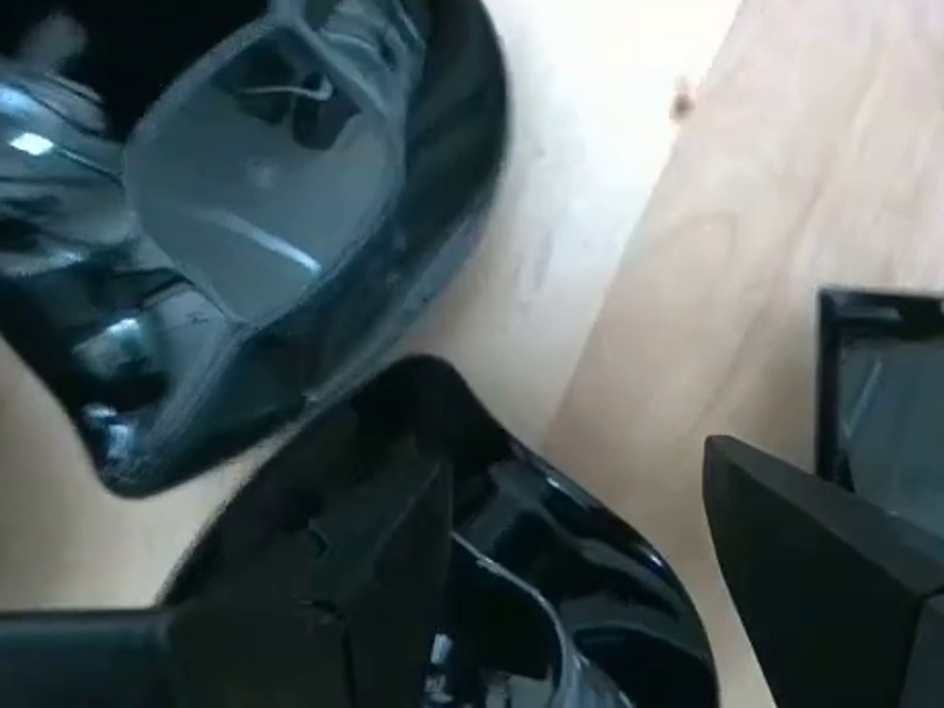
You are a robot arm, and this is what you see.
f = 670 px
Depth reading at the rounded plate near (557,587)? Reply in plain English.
It's 0.101m away.
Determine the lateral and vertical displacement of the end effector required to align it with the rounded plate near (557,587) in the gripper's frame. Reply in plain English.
You'd go 0.003m to the left and 0.014m down.
